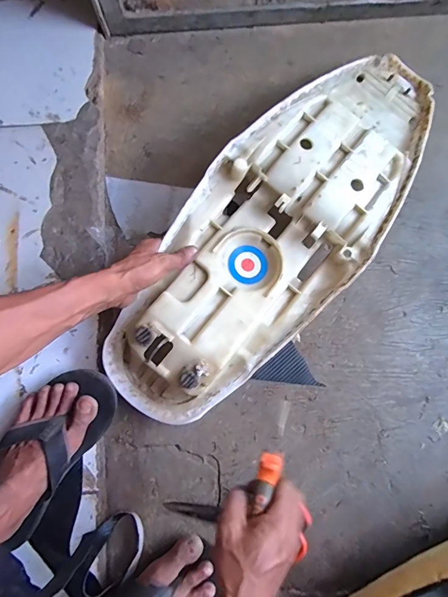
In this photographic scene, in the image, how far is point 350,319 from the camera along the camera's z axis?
0.592 m

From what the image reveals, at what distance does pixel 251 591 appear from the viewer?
35.0cm

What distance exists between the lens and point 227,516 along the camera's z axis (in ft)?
1.254

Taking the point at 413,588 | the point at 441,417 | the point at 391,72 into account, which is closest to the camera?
the point at 413,588

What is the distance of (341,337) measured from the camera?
1.932 ft

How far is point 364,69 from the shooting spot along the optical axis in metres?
0.636

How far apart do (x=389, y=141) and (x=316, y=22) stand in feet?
0.921

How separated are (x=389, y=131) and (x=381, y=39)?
0.635 ft

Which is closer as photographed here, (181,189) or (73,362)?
(73,362)

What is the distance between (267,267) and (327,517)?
366 millimetres

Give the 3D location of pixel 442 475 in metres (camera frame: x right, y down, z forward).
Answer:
(0.311, 0.253, 0.541)

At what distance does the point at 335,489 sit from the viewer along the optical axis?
1.787ft

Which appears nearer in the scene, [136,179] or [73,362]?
[73,362]

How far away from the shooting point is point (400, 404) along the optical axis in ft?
1.860

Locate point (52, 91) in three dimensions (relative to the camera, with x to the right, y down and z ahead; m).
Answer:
(-0.297, -0.358, 0.657)

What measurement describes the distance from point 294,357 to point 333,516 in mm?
227

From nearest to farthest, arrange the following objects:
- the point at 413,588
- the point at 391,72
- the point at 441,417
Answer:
the point at 413,588 < the point at 441,417 < the point at 391,72

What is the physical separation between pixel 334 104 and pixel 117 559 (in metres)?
0.752

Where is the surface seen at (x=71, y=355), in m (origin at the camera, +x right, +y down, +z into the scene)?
(-0.233, 0.087, 0.581)

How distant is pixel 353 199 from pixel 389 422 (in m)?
0.335

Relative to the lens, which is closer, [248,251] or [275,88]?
[248,251]

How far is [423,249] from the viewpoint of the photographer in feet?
2.002

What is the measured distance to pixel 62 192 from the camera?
628 mm
